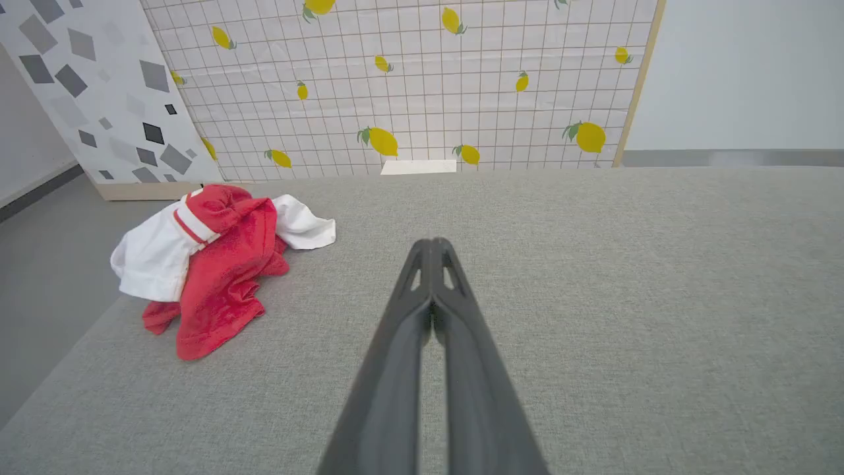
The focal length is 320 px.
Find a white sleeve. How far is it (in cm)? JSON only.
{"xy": [306, 231], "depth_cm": 32.5}
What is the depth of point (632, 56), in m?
0.760
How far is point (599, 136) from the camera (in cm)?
88.5
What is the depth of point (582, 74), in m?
0.795
